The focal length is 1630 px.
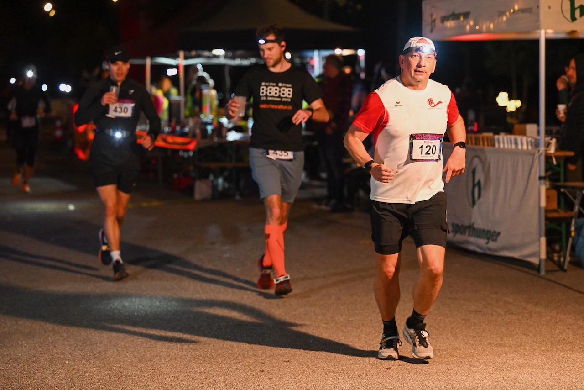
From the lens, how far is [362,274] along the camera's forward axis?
16.2 m

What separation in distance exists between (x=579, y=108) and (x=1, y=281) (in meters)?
6.02

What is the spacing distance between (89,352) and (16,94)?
1914 cm

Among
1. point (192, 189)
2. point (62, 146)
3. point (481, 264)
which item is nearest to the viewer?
point (481, 264)

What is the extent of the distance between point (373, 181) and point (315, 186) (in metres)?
20.6

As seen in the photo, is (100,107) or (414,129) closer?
(414,129)

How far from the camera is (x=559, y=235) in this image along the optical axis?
17.7 meters

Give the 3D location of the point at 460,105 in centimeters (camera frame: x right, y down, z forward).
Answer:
(239, -128, 2319)

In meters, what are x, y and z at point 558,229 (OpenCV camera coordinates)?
(2.78, 0.36, 17.02)

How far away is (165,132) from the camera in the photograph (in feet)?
104

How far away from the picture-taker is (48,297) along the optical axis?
570 inches

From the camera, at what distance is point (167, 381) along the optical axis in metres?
9.80

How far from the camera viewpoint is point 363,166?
10.1 m

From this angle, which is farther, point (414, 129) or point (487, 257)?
point (487, 257)

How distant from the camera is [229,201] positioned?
89.1 feet

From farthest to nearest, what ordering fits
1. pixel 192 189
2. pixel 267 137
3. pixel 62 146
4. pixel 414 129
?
pixel 62 146
pixel 192 189
pixel 267 137
pixel 414 129

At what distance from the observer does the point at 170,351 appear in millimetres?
11076

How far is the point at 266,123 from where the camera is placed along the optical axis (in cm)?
1436

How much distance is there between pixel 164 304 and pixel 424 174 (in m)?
4.24

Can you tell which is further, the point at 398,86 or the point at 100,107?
the point at 100,107

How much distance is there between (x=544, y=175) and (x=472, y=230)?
234cm

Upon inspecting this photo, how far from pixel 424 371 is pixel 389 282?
70cm

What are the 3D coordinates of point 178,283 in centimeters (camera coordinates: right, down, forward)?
(-108, 84, 1549)
